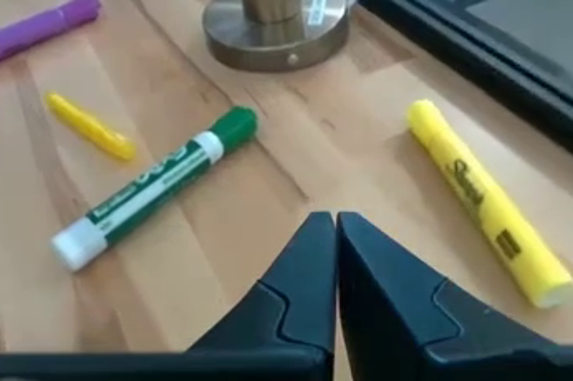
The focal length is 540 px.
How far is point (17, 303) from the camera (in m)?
0.233
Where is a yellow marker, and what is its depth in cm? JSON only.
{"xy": [544, 277], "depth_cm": 20.6}
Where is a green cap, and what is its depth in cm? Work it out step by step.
Position in the image: (234, 128)
Edge pixels: (219, 138), (253, 114)
Span in the image = sqrt((253 - 219)**2 + (138 - 114)**2) = 42 px
True span ~ 2.3 cm
Depth = focal length * true span / span in the image = 540 * 2.3 / 42 = 29.6 cm
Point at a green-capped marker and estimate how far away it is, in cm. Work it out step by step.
Position in the image: (113, 219)
Edge pixels: (60, 257), (255, 117)
Span in the image = sqrt((255 - 60)**2 + (257 - 117)**2) = 240 px
True span ~ 11.8 cm
Depth = focal length * true span / span in the image = 540 * 11.8 / 240 = 26.6 cm
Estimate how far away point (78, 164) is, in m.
0.294
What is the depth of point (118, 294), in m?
0.233
